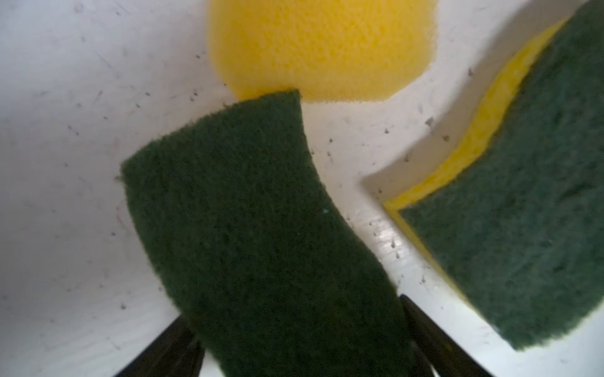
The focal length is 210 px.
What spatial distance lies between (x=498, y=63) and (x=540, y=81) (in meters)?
0.025

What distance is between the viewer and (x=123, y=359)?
98mm

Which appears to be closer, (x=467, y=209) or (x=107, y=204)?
(x=467, y=209)

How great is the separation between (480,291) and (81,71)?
175 mm

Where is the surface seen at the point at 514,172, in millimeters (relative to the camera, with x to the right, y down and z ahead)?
(71, -3, 70)

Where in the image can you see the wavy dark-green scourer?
(255, 228)

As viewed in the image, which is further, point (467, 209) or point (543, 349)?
point (543, 349)

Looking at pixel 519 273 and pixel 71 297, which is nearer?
pixel 519 273

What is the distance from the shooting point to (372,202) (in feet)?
0.303

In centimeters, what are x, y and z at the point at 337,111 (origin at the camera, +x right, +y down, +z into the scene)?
(1.5, -2.8, 8.9)

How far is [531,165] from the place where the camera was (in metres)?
0.070

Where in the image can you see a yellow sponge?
[320,42]

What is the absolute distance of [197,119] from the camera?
3.52 inches

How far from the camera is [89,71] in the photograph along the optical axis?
0.287ft

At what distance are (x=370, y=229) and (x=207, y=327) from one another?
7.1cm

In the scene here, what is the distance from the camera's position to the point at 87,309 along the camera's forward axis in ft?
0.316

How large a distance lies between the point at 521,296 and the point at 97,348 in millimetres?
177

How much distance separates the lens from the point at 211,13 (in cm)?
8.6

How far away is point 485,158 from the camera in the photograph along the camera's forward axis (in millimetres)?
71
